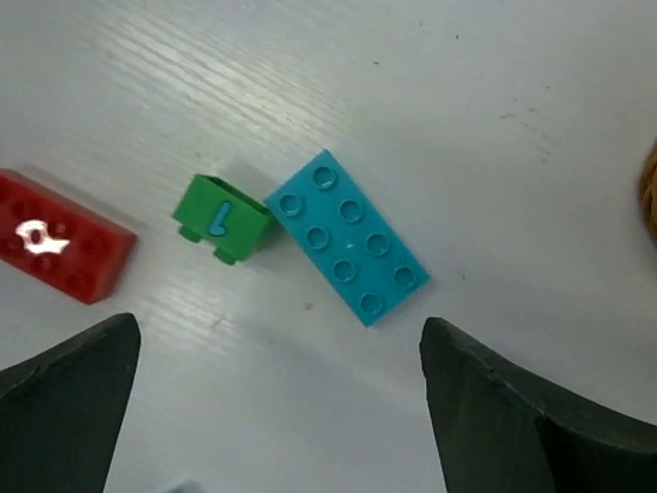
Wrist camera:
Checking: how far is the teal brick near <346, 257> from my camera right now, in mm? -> 212 millimetres
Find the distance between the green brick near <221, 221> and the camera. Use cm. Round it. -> 20 centimetres
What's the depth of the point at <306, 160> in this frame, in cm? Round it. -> 23 centimetres
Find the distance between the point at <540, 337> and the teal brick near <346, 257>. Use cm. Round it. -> 9 centimetres
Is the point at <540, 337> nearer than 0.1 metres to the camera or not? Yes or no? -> no
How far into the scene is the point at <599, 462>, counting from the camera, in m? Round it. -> 0.06 metres
